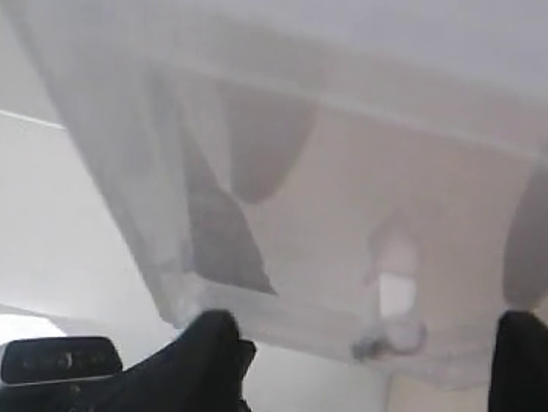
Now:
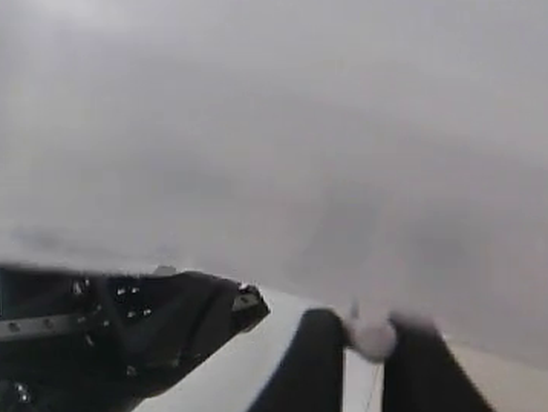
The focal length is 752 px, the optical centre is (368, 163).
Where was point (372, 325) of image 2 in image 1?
on the gripper
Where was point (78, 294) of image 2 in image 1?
out of view
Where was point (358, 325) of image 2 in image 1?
on the gripper
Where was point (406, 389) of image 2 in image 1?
on the gripper
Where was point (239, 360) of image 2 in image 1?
out of view
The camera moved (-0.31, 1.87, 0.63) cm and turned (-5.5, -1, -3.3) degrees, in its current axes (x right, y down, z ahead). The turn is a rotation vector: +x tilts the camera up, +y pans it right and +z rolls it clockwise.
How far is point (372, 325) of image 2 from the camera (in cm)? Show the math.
Same point in image 1: it moves with the camera, so can't triangulate
Depth by eye ≈ 10.9 cm
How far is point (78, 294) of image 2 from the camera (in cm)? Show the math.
Same point in image 1: out of view, so can't triangulate
Depth by eye ≈ 32.8 cm
